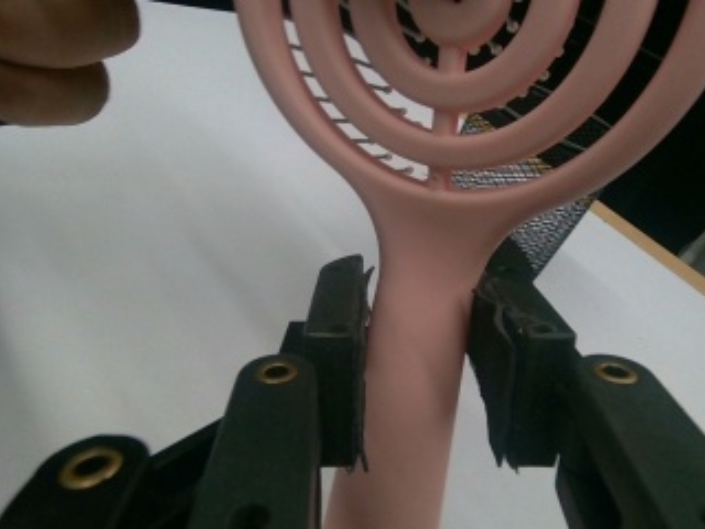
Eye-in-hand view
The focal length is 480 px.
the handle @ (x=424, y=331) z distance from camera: 8.6 cm
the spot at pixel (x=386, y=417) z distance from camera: 8.5 cm
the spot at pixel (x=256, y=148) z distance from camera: 31.2 cm
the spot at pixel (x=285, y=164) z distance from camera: 31.0 cm
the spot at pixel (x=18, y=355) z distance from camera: 16.2 cm
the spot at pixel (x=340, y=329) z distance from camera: 7.4 cm
